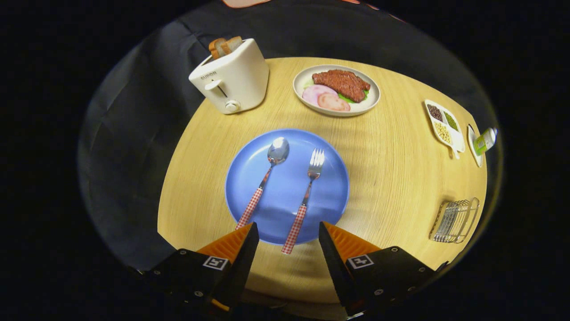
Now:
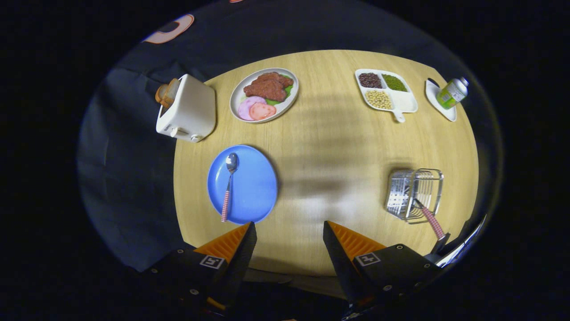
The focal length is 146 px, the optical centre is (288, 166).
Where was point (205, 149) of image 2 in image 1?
[237, 125]
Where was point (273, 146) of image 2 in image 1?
[341, 146]
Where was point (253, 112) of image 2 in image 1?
[322, 100]
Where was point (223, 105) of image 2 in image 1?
[276, 86]
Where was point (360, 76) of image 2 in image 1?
[428, 106]
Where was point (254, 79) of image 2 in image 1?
[324, 70]
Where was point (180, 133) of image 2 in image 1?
[217, 90]
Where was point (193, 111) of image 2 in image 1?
[247, 72]
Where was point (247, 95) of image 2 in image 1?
[316, 82]
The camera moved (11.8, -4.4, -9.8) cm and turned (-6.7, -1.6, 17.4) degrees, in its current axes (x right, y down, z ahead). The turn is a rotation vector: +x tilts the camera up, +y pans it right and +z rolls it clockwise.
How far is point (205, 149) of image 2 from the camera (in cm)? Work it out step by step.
Same point in image 1: (237, 125)
Lens distortion: too large to triangulate
Depth by eye ≈ 40.6 cm
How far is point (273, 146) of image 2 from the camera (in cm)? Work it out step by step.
Same point in image 1: (341, 146)
Lens distortion: small
Without the rotation = (341, 146) rotated by (6.7, 1.6, -17.4) degrees = (336, 112)
Disparity in x = 336 − 273 = 63 px
Pixels from centre = 336 − 288 = 48 px
Depth = (focal length × move right − pixels from centre × move ahead) ÷ disparity = (146 × 11.8 − 48 × (-9.8)) ÷ 63 = (1722.8 − (-470.4)) ÷ 63 = 2193.2 ÷ 63 = 34.8 cm
